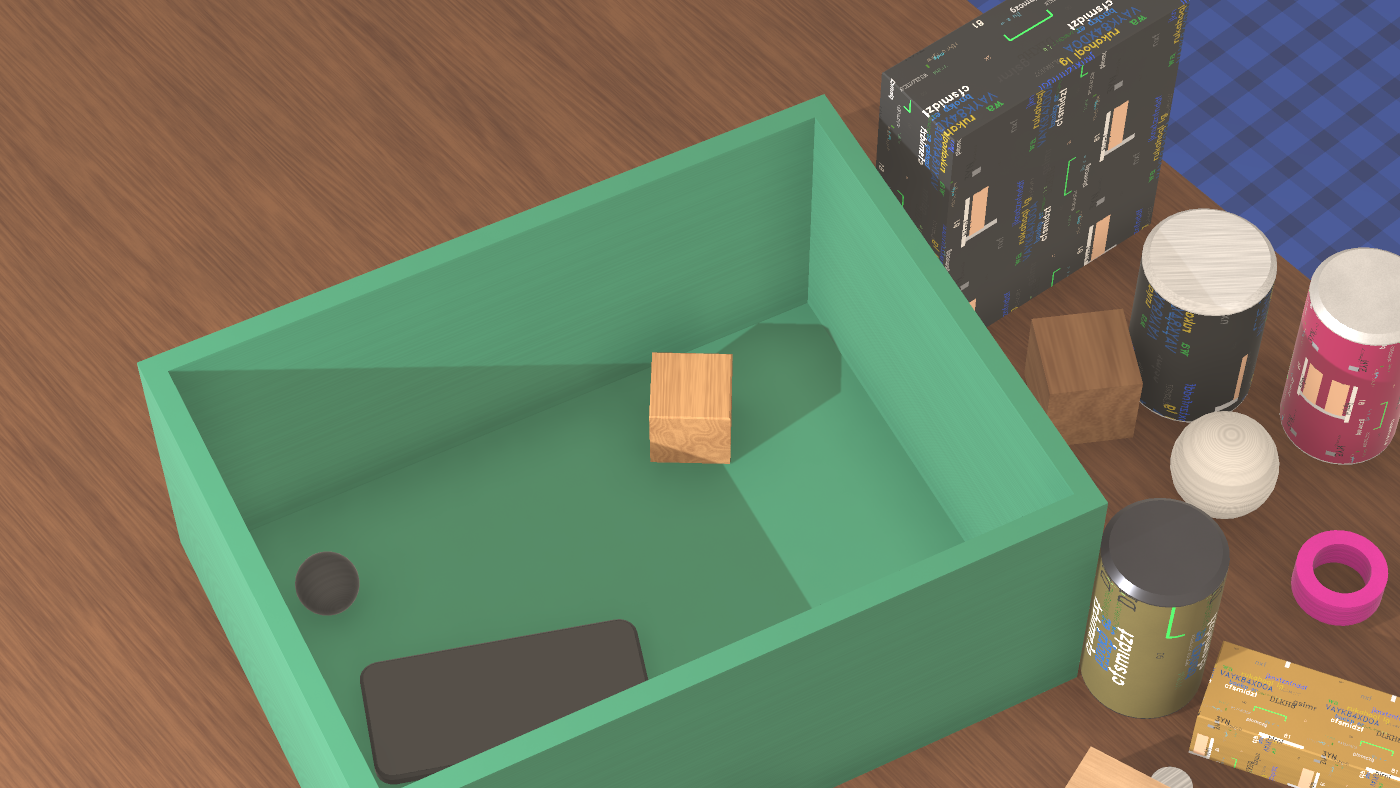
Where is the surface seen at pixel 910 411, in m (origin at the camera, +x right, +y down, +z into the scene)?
(0.117, 0.010, 1.807)

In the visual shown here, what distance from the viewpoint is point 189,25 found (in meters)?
2.03

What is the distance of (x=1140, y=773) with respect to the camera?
66.55 inches

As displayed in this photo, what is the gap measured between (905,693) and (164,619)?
0.41 m

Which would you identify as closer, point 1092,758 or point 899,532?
point 1092,758

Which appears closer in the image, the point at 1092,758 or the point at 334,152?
the point at 1092,758

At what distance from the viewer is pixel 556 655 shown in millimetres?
1755

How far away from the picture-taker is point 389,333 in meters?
1.73

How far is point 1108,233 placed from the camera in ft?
6.27

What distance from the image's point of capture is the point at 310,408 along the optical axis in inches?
68.97

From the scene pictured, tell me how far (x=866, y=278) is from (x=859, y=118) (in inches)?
8.83

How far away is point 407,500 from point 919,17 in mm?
472

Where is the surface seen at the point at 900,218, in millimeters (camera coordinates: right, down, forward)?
(106, -93, 1726)

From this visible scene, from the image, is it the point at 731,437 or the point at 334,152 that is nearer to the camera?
the point at 731,437

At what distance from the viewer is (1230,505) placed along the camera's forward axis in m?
1.78

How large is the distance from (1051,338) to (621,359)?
9.60 inches

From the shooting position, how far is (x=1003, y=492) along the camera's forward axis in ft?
5.64

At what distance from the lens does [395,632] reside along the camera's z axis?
177.3 cm

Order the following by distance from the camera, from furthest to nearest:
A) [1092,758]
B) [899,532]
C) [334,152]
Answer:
[334,152], [899,532], [1092,758]

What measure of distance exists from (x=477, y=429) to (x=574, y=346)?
0.07m

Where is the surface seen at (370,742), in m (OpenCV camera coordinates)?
(-0.175, 0.185, 1.726)

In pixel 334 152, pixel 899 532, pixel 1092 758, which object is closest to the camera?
pixel 1092 758

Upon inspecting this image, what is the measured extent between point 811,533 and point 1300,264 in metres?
1.28
